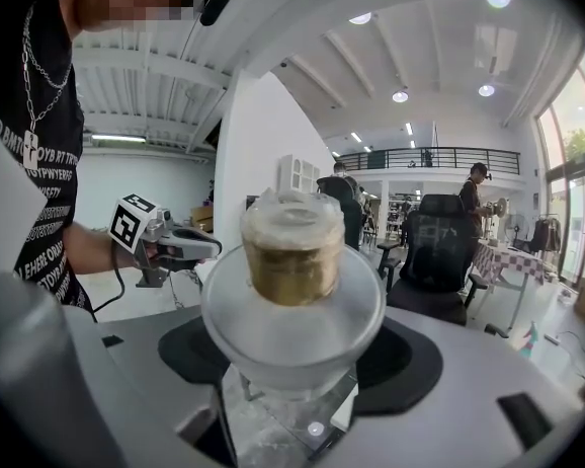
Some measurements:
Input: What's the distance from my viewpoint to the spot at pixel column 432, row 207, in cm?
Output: Somewhere near 95cm.
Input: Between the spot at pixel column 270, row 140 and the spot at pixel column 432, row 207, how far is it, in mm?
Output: approx 2562mm
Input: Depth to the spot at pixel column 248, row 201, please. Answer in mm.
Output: About 1446mm.
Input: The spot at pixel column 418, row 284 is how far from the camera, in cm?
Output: Depth: 95cm.
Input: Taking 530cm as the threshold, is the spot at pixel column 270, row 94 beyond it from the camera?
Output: No.
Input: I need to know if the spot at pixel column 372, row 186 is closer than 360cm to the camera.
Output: No.
